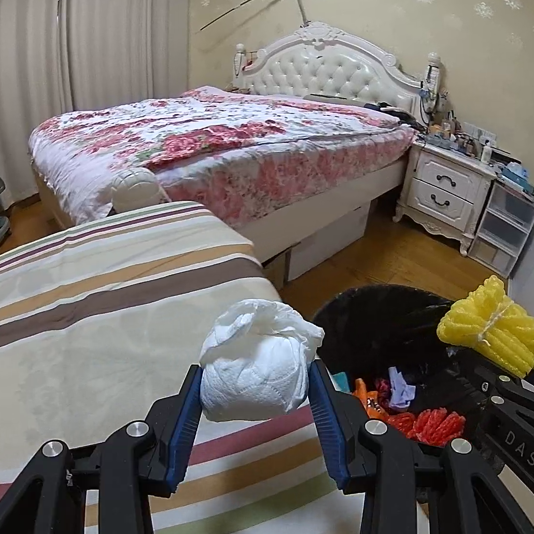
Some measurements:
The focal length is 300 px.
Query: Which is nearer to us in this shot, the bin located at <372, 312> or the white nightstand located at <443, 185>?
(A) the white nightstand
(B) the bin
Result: (B) the bin
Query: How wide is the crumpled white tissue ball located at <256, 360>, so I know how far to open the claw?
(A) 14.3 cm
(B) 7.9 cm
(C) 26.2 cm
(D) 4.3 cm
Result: (D) 4.3 cm
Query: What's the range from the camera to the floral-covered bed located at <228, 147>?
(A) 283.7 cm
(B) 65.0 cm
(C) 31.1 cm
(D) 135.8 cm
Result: (B) 65.0 cm
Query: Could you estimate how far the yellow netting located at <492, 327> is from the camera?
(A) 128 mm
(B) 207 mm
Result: (A) 128 mm
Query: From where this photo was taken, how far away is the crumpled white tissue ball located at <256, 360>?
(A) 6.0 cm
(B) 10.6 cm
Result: (B) 10.6 cm
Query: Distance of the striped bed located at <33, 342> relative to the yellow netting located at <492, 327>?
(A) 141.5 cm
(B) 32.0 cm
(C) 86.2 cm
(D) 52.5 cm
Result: (B) 32.0 cm
